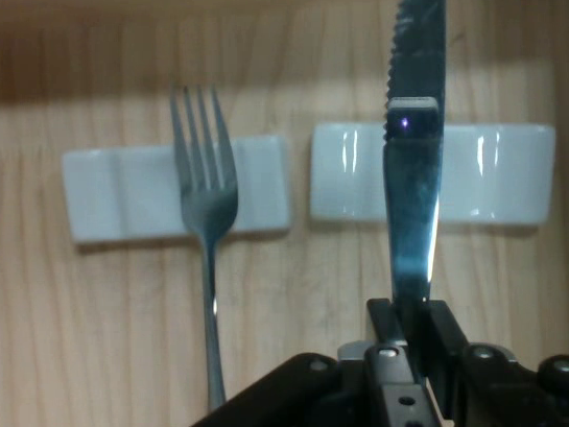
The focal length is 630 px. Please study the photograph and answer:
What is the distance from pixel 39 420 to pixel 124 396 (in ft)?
0.147

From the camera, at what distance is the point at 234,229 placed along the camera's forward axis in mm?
299

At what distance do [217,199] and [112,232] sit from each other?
0.177ft

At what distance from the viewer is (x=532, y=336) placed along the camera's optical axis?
287mm

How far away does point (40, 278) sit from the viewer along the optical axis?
321 millimetres

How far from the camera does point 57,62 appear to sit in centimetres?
32.0

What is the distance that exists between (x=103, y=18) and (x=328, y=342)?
0.190 metres

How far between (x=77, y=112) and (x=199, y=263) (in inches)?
3.79

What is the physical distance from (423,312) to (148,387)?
18.4cm

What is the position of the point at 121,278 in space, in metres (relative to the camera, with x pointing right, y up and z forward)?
(-0.080, -0.032, 0.315)

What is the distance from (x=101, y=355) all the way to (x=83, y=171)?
0.091 metres

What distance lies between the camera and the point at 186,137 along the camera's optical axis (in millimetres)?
304

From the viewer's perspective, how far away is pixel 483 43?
0.290m

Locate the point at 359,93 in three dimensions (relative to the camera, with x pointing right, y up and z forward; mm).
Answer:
(35, 57, 298)

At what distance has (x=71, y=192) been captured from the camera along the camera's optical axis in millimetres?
307

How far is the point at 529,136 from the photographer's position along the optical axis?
0.277 meters

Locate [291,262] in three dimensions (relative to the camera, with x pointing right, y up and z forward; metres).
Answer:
(0.004, -0.024, 0.302)

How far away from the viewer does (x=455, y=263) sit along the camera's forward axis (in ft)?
0.958
